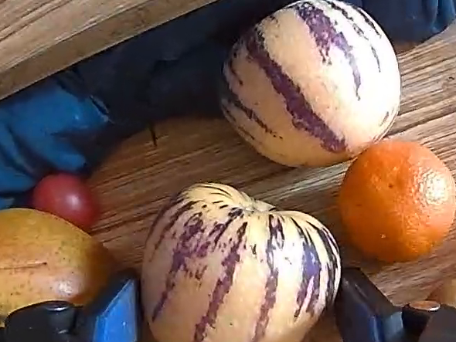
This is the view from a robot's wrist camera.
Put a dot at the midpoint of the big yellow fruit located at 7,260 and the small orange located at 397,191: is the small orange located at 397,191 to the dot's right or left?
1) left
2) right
2)
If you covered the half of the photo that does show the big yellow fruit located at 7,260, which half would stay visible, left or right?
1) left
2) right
2)
